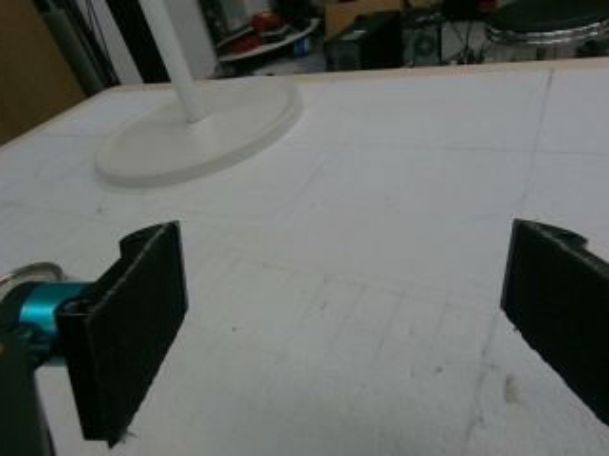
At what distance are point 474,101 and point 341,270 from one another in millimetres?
200

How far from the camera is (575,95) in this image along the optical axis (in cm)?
29.2

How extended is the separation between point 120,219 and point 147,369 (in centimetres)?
25.7

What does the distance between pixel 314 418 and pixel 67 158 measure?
41.5 centimetres

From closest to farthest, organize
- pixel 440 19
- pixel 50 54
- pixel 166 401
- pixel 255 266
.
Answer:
pixel 166 401 < pixel 255 266 < pixel 440 19 < pixel 50 54

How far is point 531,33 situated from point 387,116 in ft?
3.226

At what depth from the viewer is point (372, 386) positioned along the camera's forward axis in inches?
6.22

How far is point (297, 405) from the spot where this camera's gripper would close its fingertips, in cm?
7.8

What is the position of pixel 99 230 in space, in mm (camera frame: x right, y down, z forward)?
(-150, 2, 302)

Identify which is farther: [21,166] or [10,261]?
[21,166]

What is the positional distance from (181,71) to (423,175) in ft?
0.810

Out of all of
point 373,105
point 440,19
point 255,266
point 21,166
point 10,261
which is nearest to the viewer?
point 255,266

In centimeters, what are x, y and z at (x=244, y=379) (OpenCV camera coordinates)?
(-2.5, 6.4, 17.4)

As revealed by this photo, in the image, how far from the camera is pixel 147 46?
1.327 metres

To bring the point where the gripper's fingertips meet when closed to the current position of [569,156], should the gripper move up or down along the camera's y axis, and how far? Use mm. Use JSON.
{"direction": "up", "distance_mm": 48}

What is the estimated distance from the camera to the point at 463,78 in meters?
0.361

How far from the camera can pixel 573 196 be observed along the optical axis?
0.701 ft

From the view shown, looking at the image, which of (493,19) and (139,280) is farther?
(493,19)

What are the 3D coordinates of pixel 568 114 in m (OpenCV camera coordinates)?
(0.176, -0.075, 0.275)

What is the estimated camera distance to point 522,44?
1.088 metres

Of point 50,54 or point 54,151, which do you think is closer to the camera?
point 54,151

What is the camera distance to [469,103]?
1.052ft

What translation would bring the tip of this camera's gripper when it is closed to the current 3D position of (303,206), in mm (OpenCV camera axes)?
(-8, -20, 152)

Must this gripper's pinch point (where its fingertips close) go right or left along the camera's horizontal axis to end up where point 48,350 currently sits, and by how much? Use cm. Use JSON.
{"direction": "left", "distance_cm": 5.0}

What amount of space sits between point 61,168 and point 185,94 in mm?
159

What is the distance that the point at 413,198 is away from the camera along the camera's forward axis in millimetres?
243

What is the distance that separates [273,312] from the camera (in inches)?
7.86
